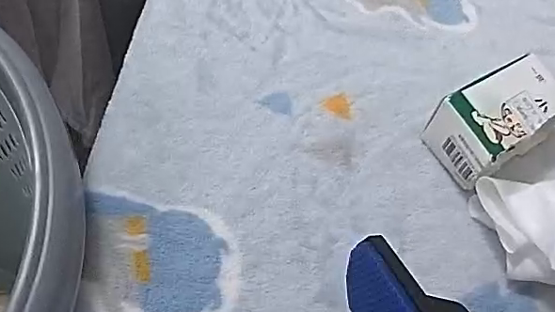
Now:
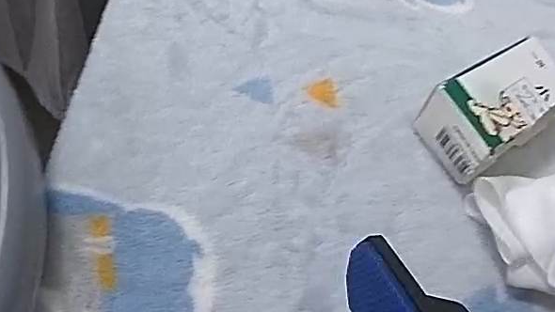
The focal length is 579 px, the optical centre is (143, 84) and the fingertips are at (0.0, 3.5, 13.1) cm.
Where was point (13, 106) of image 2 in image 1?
[55, 116]
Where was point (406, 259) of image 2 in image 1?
[409, 260]
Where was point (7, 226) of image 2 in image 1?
[52, 225]
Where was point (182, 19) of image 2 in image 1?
[207, 37]
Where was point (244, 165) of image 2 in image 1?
[265, 172]
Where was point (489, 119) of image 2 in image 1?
[491, 129]
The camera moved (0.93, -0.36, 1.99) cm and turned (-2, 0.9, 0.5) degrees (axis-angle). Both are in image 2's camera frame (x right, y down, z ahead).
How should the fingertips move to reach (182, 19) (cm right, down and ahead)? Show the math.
In image 1: (207, 37)
Lens distortion: small
Without the rotation = (207, 37) rotated by (2, -0.9, -0.5) degrees = (198, 16)
Shift in x = 198 - 182 = 16 px
Pixels from centre = 198 - 143 = 55 px
Depth = (focal length * move right - pixels from centre * move ahead) / shift = (579 * 0.93 - 55 * 1.99) / 16 = (538.47 - 109.45) / 16 = 429.02 / 16 = 26.8 cm
Right of the camera = (x - centre x) * depth / focal length = (182 - 143) * 26.8 / 579 = 1.8 cm
Down from the camera = (y - centre y) * depth / focal length = (19 - 84) * 26.8 / 579 = -3.0 cm
Offset = (right, down, depth) - fingertips = (1.8, -3.0, 26.8) - (0.0, 3.5, 13.1) = (1.8, -6.5, 13.7) cm
Between the fingers? no
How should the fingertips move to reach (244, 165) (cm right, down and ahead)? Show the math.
In image 1: (265, 172)
Lens distortion: small
Without the rotation = (265, 172) rotated by (2, -0.9, -0.5) degrees = (256, 150)
Shift in y = 150 - 165 = -15 px
Pixels from centre = 150 - 84 = 66 px
Depth = (focal length * move down - pixels from centre * move ahead) / shift = (579 * (-0.36) - 66 * 1.99) / (-15) = (-208.44 - 131.34) / (-15) = -339.78 / (-15) = 22.7 cm
Right of the camera = (x - centre x) * depth / focal length = (244 - 143) * 22.7 / 579 = 4.0 cm
Down from the camera = (y - centre y) * depth / focal length = (165 - 84) * 22.7 / 579 = 3.2 cm
Offset = (right, down, depth) - fingertips = (4.0, 3.2, 22.7) - (0.0, 3.5, 13.1) = (4.0, -0.3, 9.6) cm
Between the fingers? no
